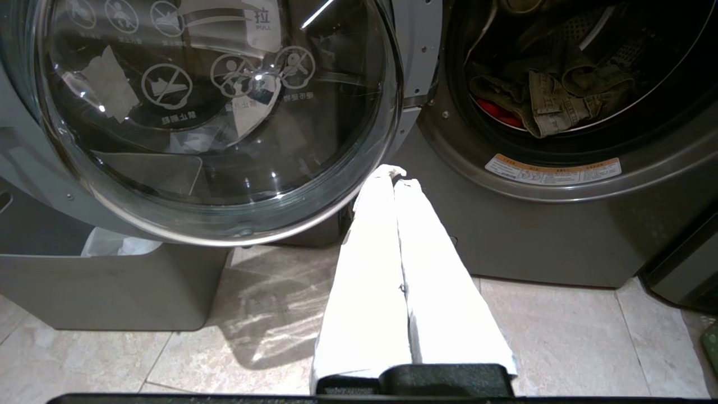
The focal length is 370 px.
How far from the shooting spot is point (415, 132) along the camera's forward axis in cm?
64.7

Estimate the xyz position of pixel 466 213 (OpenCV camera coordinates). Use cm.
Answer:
(22.7, 1.0, 76.0)

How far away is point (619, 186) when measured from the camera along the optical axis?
67.1cm

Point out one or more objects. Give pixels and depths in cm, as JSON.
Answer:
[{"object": "grey bin", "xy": [111, 292], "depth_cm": 67.6}]

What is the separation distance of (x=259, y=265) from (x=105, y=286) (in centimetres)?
33.5

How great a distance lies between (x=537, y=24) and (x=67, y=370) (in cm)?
136.9

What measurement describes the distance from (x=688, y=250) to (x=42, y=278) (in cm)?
127.3

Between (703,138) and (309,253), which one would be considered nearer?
(703,138)

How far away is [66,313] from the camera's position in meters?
0.736

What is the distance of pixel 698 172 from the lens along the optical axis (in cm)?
62.2

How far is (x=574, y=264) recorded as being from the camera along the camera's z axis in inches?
32.58

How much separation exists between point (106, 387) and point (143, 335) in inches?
4.30

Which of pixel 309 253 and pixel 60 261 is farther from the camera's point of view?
pixel 309 253

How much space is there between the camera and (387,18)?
0.424m

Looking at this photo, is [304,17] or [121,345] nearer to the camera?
[304,17]

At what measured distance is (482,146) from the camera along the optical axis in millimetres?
678

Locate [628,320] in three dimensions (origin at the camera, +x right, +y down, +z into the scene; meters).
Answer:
(0.631, 0.259, 0.839)

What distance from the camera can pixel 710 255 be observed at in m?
0.745
